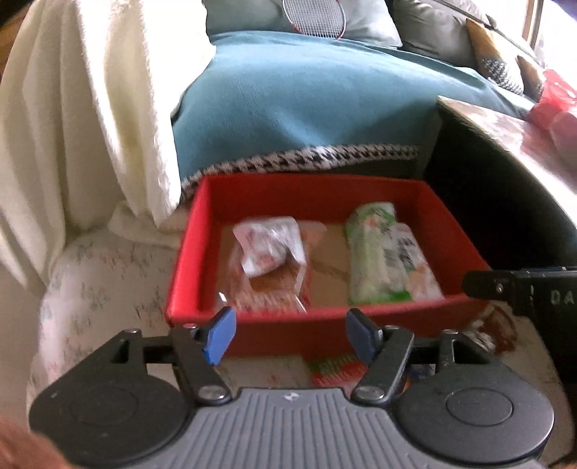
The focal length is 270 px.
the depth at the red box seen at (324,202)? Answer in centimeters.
32.2cm.
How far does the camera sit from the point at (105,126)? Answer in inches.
7.0in.
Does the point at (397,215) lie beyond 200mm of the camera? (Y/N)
Y.
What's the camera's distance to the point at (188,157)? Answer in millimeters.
262mm.
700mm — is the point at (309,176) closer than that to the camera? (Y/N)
Y.
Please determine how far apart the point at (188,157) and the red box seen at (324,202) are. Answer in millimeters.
168mm.
